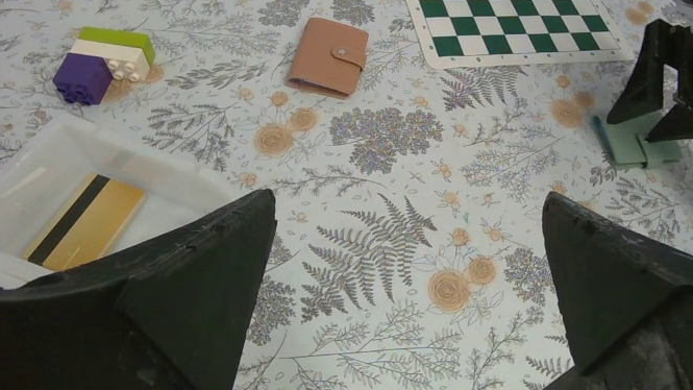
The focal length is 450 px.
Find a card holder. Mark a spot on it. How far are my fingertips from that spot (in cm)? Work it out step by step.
Where the fingertips would meet: pixel (405, 201), depth ≈ 14.9 cm
Card holder: pixel (330, 53), depth ≈ 53.3 cm
Ahead = object depth - fingertip depth = 53.3 - 14.9 = 38.4 cm
Right of the fingertips ≈ -9.4 cm
Down from the fingertips ≈ -12.7 cm
Total distance = sqrt(ahead^2 + right^2 + down^2) = sqrt(38.4^2 + (-9.4)^2 + (-12.7)^2) = 41.5 cm
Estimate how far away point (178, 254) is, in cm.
9.0
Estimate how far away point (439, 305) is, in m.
0.418
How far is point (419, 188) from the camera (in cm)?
47.9
